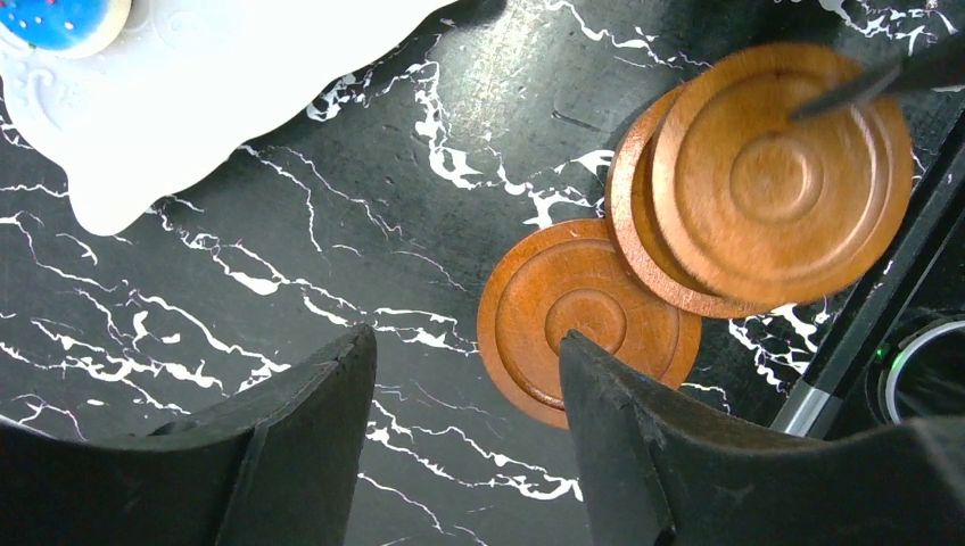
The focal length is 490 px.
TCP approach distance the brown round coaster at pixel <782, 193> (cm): 8.1
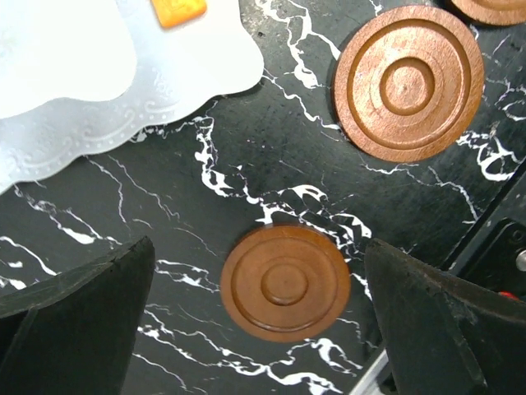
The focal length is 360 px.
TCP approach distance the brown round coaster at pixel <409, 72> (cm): 15.6
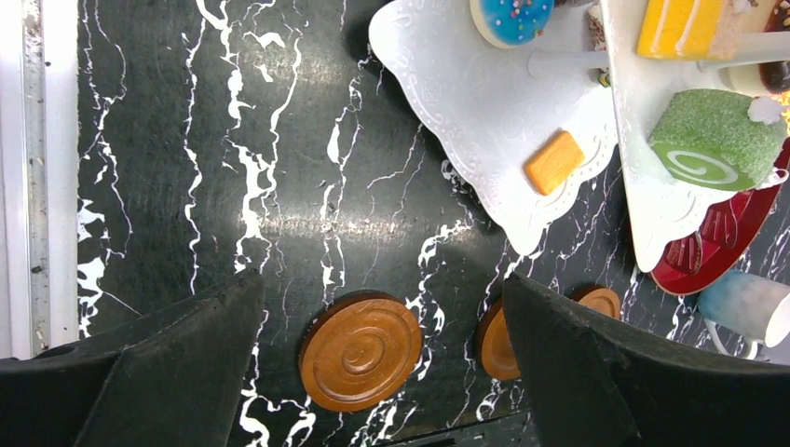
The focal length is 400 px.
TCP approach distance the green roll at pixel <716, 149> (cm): 8.0
